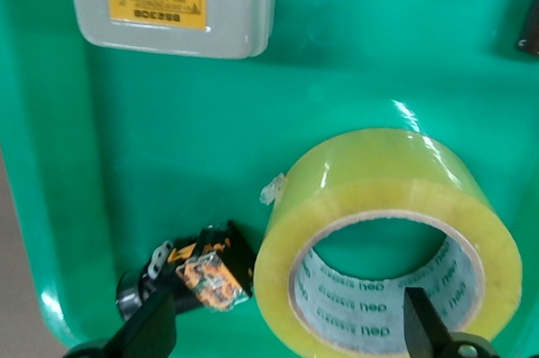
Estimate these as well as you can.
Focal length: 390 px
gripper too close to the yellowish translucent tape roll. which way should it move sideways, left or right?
left

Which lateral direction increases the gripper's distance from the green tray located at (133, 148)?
right

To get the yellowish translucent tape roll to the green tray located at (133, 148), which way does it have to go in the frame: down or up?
up

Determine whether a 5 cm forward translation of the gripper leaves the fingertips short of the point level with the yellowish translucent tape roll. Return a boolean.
False

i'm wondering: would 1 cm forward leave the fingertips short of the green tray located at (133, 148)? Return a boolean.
True

